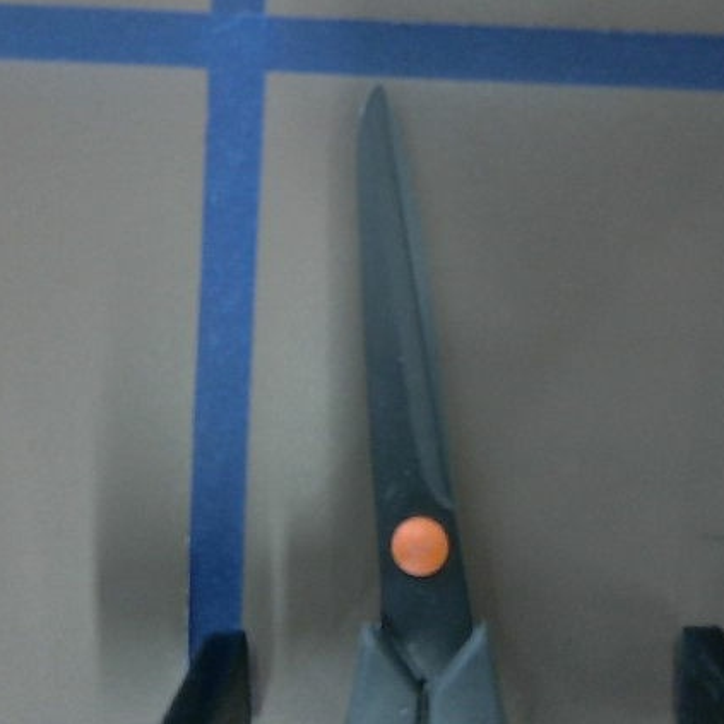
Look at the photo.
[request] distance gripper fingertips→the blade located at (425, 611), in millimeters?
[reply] 26 mm
